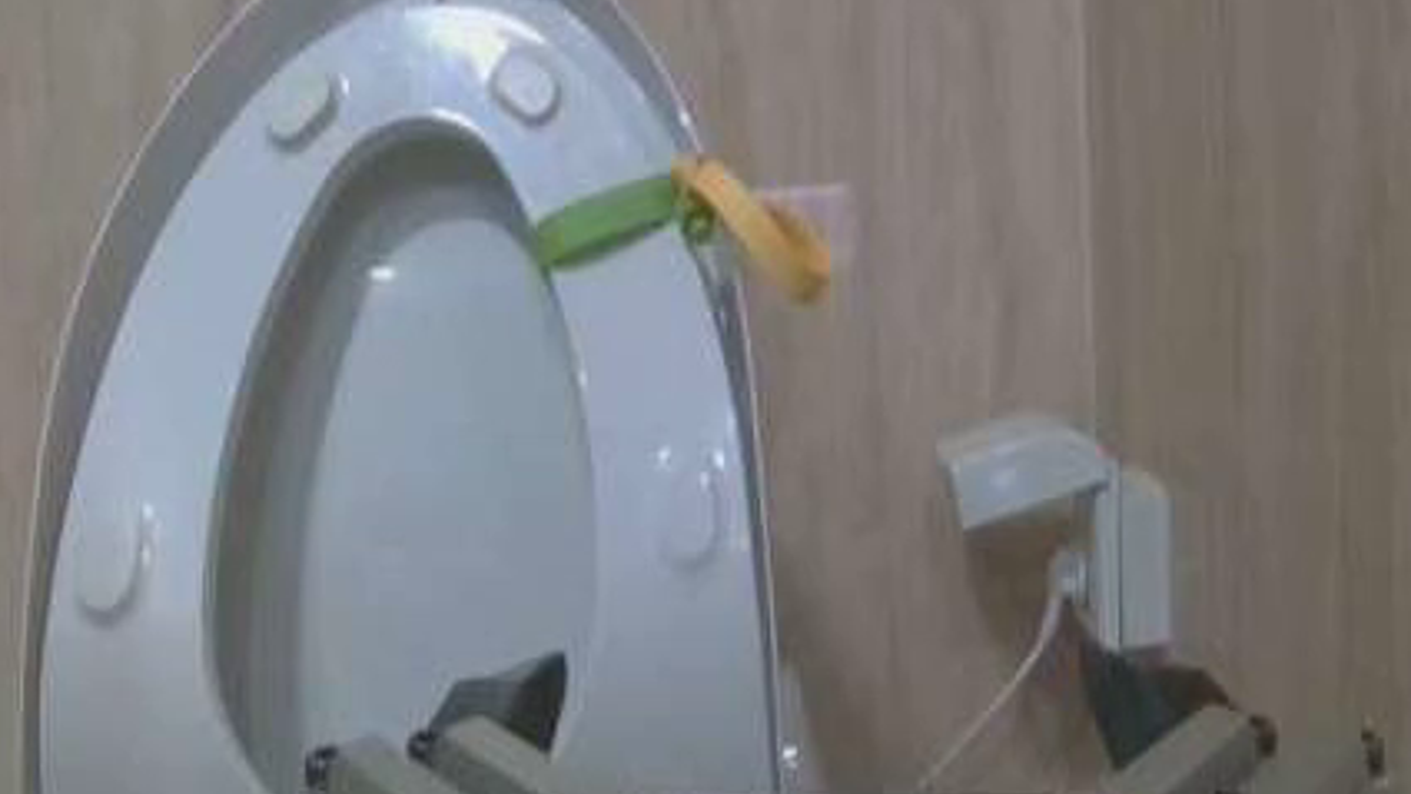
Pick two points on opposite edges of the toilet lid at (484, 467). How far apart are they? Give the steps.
Real size ~ 38.3 cm
Edge pixels: (37, 503), (755, 446)
Size in pixels = sqrt((755 - 37)**2 + (503 - 446)**2) = 720 px
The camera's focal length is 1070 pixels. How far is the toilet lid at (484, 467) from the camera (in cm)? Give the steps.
Distance = focal length * real size / size in pixels = 1070 * 38.3 / 720 = 56.9 cm
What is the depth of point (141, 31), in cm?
88.2
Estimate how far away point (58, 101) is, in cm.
88.0
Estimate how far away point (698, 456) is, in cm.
56.3
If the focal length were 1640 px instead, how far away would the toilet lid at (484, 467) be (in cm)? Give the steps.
Distance = focal length * real size / size in pixels = 1640 * 38.3 / 720 = 87.2 cm
